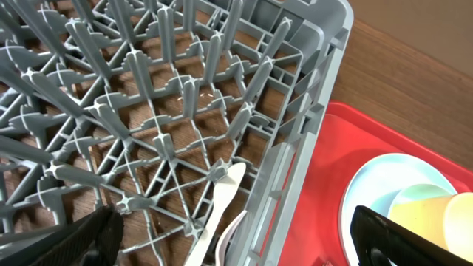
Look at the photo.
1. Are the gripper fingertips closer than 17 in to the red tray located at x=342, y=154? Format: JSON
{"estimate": true}
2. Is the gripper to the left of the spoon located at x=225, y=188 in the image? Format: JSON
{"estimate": false}
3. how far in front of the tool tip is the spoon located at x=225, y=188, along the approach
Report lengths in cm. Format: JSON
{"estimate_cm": 11.6}
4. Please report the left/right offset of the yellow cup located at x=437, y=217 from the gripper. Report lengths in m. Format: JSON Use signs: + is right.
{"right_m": 0.185}
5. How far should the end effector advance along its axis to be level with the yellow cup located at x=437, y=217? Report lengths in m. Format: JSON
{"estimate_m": 0.092}
